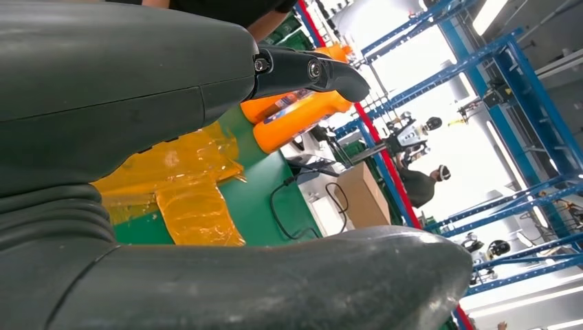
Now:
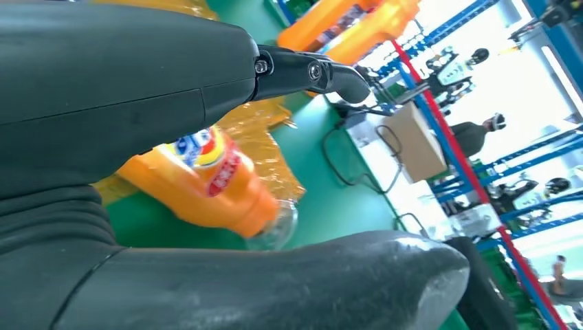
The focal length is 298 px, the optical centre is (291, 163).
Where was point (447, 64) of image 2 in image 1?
[405, 127]
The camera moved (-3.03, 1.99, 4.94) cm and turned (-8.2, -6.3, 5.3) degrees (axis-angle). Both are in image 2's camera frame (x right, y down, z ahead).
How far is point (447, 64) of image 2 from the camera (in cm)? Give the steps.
Match in image 1: (405, 127)
Lens distortion: small
Without the rotation = (405, 127) rotated by (8.2, 6.3, -5.3) degrees = (442, 67)
Disparity in x = 442 − 447 = -5 px, too small to triangulate
Depth by eye ≈ 287.1 cm
